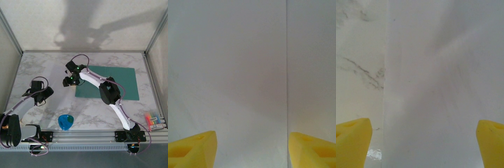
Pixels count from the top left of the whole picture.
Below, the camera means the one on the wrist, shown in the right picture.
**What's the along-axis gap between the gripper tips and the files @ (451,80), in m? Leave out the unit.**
0.056

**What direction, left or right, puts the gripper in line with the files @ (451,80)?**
right

